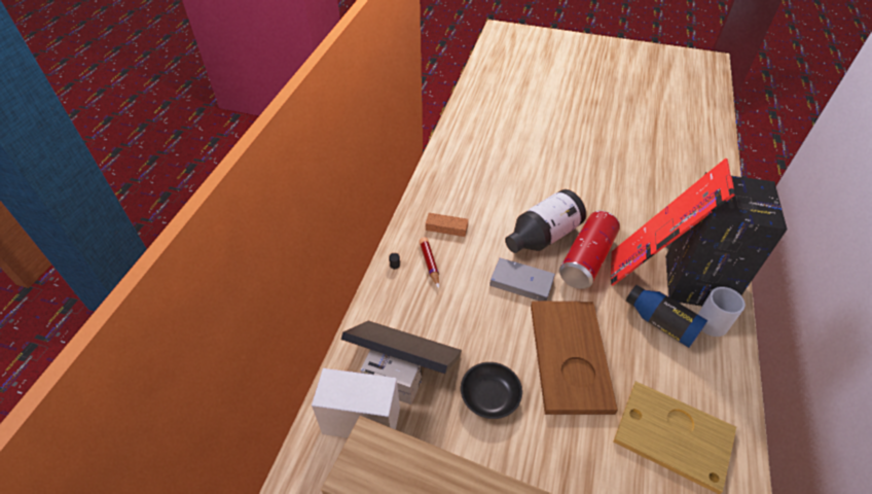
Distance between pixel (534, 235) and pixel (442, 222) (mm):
155
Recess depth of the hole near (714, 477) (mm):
10
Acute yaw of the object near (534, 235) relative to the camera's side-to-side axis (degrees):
38
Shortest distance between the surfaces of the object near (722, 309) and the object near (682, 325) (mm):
5
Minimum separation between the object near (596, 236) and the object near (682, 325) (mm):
52
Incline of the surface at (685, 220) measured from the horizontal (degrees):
65
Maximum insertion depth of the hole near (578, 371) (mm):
5
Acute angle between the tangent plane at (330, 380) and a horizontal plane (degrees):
0
